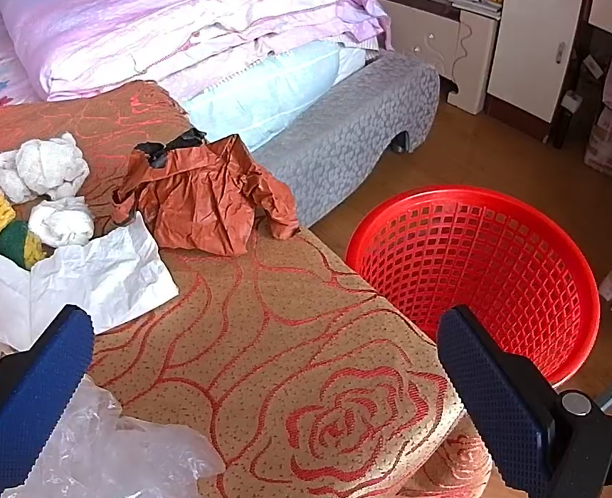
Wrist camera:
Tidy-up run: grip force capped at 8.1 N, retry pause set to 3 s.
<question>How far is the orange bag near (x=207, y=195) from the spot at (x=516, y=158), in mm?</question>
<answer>1383</answer>
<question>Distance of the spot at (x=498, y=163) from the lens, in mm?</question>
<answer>1325</answer>
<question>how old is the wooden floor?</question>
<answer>Can't tell the floor's age from a photo.</answer>
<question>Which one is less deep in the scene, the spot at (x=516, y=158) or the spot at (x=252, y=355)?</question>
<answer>spot at (x=252, y=355)</answer>
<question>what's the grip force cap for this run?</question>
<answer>Grip force is capped at 8.1 N.</answer>
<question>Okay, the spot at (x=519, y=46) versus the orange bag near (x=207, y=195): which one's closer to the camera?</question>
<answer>orange bag near (x=207, y=195)</answer>
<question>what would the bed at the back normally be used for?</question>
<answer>sleeping or resting</answer>
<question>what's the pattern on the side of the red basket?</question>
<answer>It's a grid of small openings, like a mesh.</answer>
